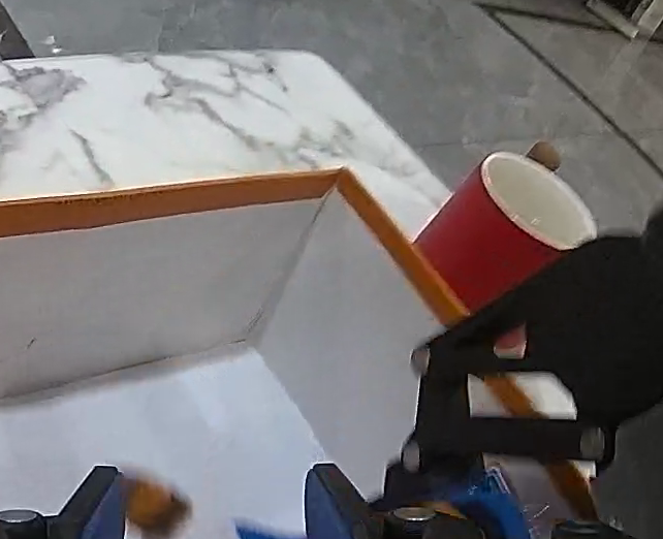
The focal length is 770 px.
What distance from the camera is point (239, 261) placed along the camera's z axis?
31.9 centimetres

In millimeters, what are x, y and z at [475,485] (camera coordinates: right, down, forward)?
(44, 64, 220)

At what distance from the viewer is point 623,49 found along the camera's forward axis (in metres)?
2.74

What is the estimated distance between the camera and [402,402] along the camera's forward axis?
31.1 cm

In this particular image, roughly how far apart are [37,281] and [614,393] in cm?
19.3

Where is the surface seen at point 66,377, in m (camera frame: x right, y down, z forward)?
(-0.110, 0.045, 0.304)

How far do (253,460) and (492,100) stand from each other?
1611mm

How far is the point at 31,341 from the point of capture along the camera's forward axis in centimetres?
27.7

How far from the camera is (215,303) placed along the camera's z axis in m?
0.33

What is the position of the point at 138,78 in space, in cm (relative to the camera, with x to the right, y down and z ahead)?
(-13.0, -13.2, 50.3)

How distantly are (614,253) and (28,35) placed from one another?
1.27 metres

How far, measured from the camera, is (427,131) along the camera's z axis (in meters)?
1.55

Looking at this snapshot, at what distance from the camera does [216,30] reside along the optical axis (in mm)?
1499

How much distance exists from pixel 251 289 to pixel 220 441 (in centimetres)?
6.9

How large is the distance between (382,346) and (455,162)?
124.7 cm

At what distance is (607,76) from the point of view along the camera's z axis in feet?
7.78

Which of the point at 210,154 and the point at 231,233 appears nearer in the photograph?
the point at 231,233

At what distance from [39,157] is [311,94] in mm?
245

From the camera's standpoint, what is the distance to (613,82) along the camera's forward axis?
93.00 inches

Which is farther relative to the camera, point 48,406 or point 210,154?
point 210,154
